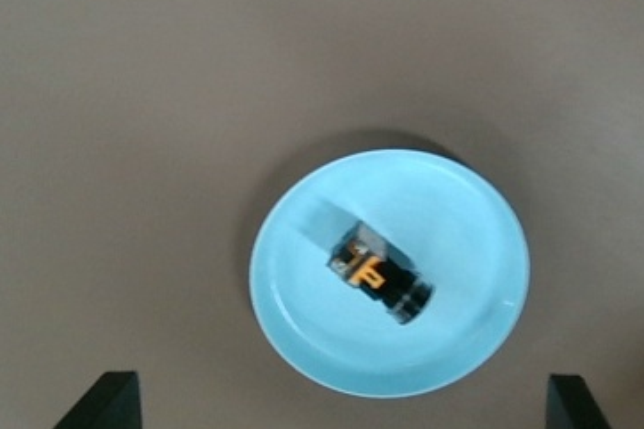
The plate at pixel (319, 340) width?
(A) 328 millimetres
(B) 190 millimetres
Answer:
B
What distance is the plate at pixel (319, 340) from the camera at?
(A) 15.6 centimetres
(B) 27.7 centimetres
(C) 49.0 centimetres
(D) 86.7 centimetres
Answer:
C
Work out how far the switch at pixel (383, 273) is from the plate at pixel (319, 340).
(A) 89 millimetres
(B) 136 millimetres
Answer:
A
